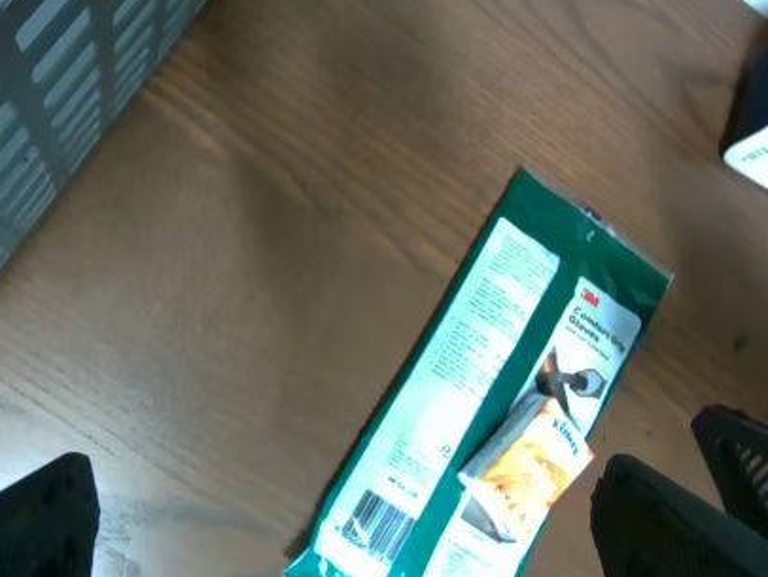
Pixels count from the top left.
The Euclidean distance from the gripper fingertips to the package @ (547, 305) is 13.4 inches.
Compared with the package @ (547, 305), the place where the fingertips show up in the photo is lower.
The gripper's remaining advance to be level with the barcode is 7.3 inches.
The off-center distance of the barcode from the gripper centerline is 0.6 inches right.
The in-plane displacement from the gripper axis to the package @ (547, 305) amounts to 5.2 inches right and 5.1 inches down.
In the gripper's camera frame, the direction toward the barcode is down.
